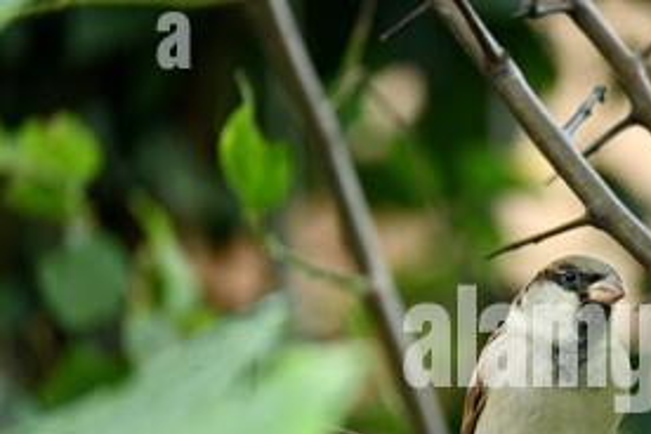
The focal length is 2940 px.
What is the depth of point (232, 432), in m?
0.56
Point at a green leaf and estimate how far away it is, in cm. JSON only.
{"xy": [253, 161], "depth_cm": 108.4}
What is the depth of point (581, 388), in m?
1.26
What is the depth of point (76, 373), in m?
1.44
